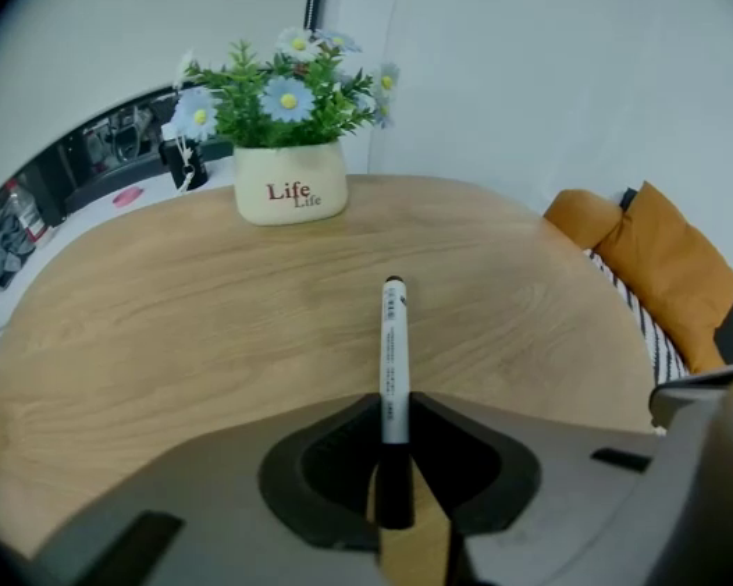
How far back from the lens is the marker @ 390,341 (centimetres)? Estimated at 11.0 centimetres.
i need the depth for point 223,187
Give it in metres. Looks like 0.259 metres.
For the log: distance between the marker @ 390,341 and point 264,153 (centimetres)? ~18.4 centimetres
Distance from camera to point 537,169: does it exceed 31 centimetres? yes
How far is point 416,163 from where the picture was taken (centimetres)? About 45.4 centimetres from the camera.
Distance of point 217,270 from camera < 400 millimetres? yes
